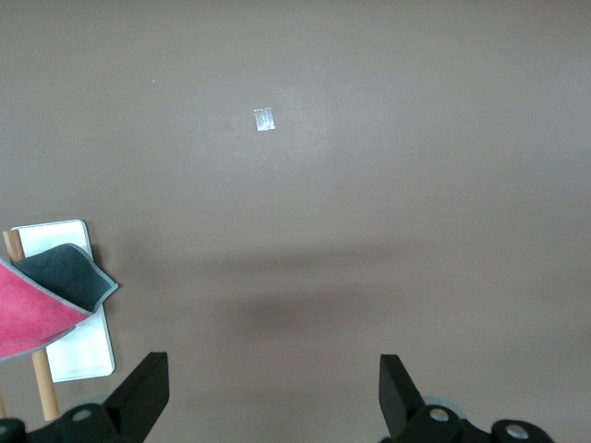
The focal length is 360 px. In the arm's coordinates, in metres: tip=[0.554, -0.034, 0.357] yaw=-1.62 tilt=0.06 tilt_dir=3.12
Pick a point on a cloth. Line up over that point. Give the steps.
Cloth: pixel (32, 318)
Going straight down, the gripper lands at: (290, 229)
Offset right in the picture ≈ -0.306 m
Offset up in the picture ≈ -0.081 m
Picture right, in the arm's axes = (cos(yaw), sin(yaw)) = (cos(-1.62), sin(-1.62)) = (-0.049, -0.999)
Picture up, in the arm's axes = (-sin(yaw), cos(yaw)) = (0.999, -0.049)
Move = offset right × picture right + offset up × picture up = -0.306 × (-0.049, -0.999) + (-0.081) × (0.999, -0.049) = (-0.066, 0.310) m
Goal = tip + move = (0.554, -0.034) + (-0.066, 0.310) = (0.488, 0.276) m
Distance to move = √((-0.066)² + 0.310²) = 0.317 m
Lined up before the move (within 0.02 m)? 0.317 ≥ 0.02, so no
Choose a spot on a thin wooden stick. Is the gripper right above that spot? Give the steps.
Thin wooden stick: pixel (45, 398)
Going straight down, the gripper lands at: (290, 229)
Offset right in the picture ≈ -0.309 m
Offset up in the picture ≈ -0.188 m
Picture right, in the arm's axes = (cos(yaw), sin(yaw)) = (cos(-1.62), sin(-1.62)) = (-0.049, -0.999)
Picture up, in the arm's axes = (-sin(yaw), cos(yaw)) = (0.999, -0.049)
Move = offset right × picture right + offset up × picture up = -0.309 × (-0.049, -0.999) + (-0.188) × (0.999, -0.049) = (-0.173, 0.318) m
Goal = tip + move = (0.554, -0.034) + (-0.173, 0.318) = (0.381, 0.284) m
Distance to move = √((-0.173)² + 0.318²) = 0.362 m
Lined up (within 0.02 m)? 0.362 ≥ 0.02, so no
